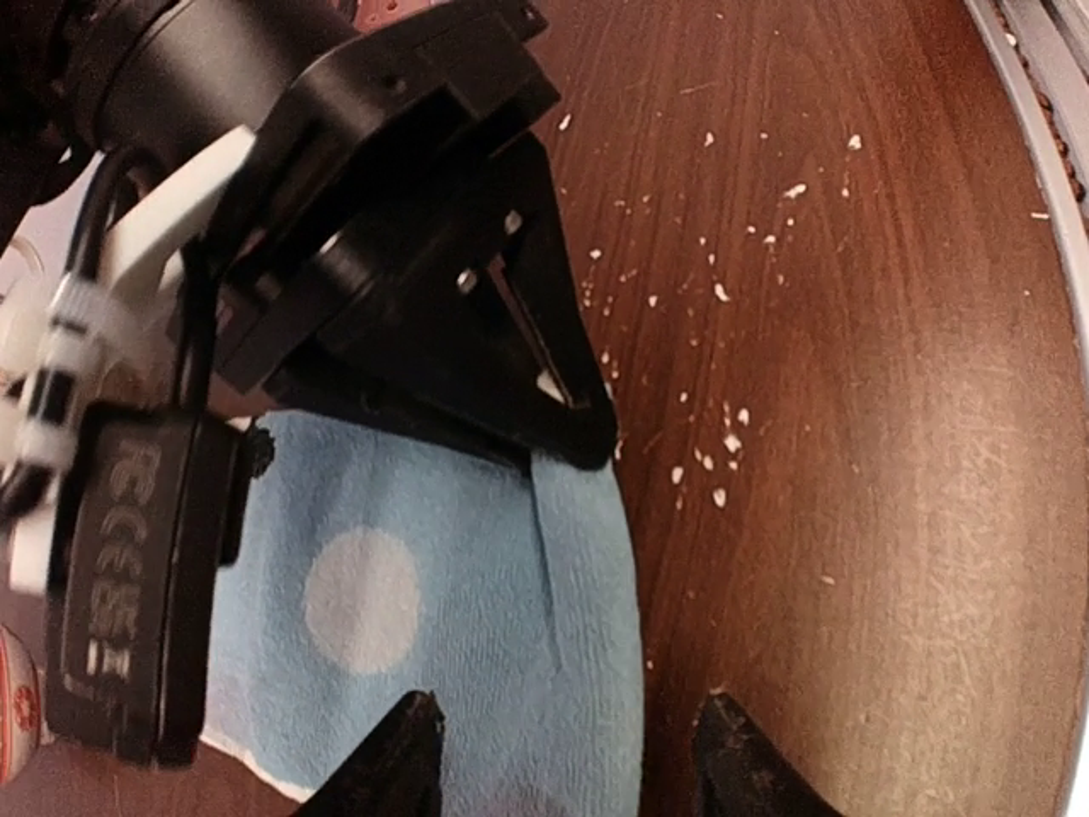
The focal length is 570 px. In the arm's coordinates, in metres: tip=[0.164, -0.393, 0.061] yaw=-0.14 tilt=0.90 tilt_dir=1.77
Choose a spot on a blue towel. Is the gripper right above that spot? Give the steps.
Blue towel: at (405, 565)
Going straight down, the gripper lands at: (622, 707)
Offset right in the picture ≈ -0.066 m
Offset up in the picture ≈ 0.038 m
Picture right, in the arm's axes = (cos(yaw), sin(yaw)) = (cos(-0.14), sin(-0.14)) = (0.990, -0.140)
Picture up, in the arm's axes = (-sin(yaw), cos(yaw)) = (0.140, 0.990)
Move = offset right × picture right + offset up × picture up = -0.066 × (0.990, -0.140) + 0.038 × (0.140, 0.990) = (-0.060, 0.047) m
Goal = tip + move = (0.164, -0.393) + (-0.060, 0.047) = (0.104, -0.346) m
Distance to move = √((-0.060)² + 0.047²) = 0.076 m
Lined up (within 0.02 m)? 0.076 ≥ 0.02, so no
